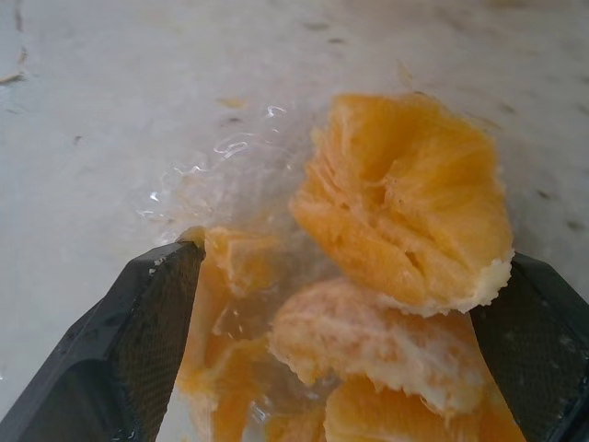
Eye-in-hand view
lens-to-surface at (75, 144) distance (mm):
144
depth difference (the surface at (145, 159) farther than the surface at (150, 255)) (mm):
48
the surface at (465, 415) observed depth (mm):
78
